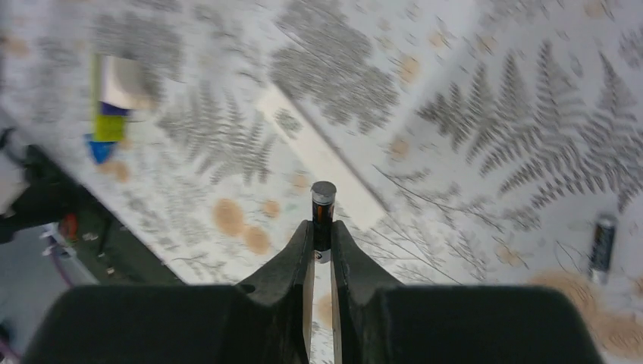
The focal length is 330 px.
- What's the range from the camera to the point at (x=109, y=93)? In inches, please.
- 13.5 inches
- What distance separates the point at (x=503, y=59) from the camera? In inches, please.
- 8.4 inches
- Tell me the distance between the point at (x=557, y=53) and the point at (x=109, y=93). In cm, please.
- 39.9 centimeters
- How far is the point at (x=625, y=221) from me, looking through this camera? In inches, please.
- 7.9 inches
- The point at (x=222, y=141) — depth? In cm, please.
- 32.9 centimeters
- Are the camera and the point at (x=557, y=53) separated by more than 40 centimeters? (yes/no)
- No
